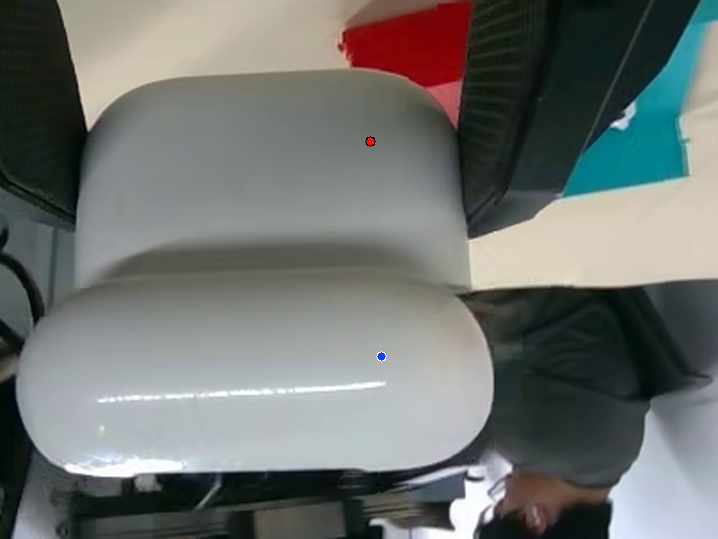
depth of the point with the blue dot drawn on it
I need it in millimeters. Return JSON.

{"estimate_mm": 77}

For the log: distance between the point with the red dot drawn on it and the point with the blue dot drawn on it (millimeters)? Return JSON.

{"estimate_mm": 28}

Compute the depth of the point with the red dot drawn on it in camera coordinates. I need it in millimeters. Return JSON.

{"estimate_mm": 88}

